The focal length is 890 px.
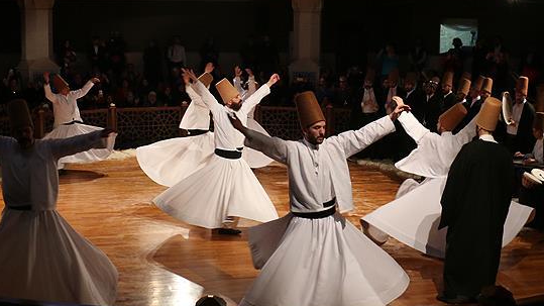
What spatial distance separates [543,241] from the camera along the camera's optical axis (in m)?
9.72

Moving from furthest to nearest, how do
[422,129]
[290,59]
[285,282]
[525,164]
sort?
[290,59]
[525,164]
[422,129]
[285,282]

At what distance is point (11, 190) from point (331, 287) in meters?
2.42

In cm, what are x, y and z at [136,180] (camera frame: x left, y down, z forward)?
(205, 41, 1342)

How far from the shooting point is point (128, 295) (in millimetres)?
7468

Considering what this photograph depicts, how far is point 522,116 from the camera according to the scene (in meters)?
12.5

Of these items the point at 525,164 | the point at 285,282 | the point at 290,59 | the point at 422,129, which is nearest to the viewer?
the point at 285,282

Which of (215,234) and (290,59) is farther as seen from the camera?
(290,59)

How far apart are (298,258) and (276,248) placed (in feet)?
1.41

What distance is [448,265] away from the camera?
7.34 meters

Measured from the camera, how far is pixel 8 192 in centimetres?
645

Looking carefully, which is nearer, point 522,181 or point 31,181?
point 31,181

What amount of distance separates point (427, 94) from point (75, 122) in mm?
5736

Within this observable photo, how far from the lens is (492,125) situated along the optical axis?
7316mm

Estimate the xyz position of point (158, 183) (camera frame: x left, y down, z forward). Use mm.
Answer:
(1483, 397, 11647)

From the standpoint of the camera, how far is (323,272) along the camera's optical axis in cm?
619

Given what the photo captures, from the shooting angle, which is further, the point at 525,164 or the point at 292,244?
the point at 525,164

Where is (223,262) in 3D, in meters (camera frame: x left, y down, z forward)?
(0.47, 1.06, 8.59)

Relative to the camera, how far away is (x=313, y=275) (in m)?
6.20

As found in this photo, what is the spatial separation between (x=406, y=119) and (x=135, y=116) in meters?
9.99

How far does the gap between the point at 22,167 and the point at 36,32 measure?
12.1 metres

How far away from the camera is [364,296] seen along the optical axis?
6.18 m

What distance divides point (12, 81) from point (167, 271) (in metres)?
9.53
